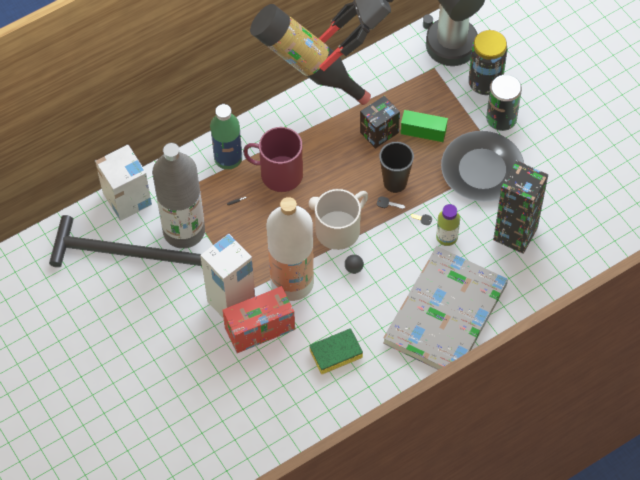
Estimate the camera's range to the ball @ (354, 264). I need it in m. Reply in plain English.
The depth of the ball @ (354, 264) is 3.52 m.
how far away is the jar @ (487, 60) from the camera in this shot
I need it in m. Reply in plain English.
Looking through the camera, the jar @ (487, 60) is about 3.65 m away.
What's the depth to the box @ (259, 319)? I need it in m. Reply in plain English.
From the lens, the box @ (259, 319) is about 3.41 m away.
